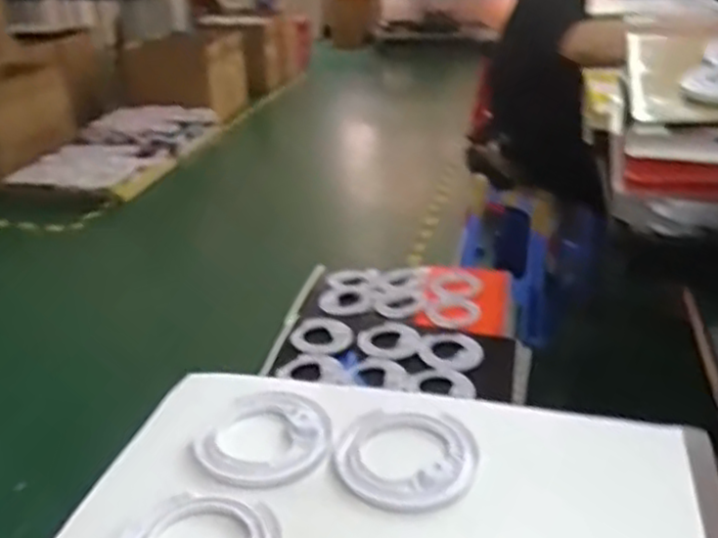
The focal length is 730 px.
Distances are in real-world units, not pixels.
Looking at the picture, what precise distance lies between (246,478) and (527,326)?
1612mm

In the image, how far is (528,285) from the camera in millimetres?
2154

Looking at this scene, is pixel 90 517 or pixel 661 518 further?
pixel 661 518

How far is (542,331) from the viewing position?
2.20 m

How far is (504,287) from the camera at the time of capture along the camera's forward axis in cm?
190.6

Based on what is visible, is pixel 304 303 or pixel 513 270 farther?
pixel 513 270

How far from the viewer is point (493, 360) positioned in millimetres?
1567

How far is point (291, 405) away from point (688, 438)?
0.39 metres

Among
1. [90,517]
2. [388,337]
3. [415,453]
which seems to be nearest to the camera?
[90,517]

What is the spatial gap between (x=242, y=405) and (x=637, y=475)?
0.41 m

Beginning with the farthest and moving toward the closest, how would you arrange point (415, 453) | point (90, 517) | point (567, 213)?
point (567, 213)
point (415, 453)
point (90, 517)

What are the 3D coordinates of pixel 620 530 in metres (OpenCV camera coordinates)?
(0.261, 0.261, 0.732)

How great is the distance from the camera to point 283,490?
664mm

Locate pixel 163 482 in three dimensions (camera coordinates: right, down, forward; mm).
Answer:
(-181, 198, 680)

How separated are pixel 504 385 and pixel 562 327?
75.1 centimetres

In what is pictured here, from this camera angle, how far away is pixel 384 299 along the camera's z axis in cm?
191.8

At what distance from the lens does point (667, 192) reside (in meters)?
0.90

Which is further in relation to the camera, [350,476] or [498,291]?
[498,291]

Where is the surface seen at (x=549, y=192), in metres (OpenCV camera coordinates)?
(0.534, -0.215, 2.060)

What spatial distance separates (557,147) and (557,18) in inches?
13.38

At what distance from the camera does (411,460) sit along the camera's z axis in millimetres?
710

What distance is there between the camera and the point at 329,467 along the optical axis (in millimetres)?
693

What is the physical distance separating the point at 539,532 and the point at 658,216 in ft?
1.40
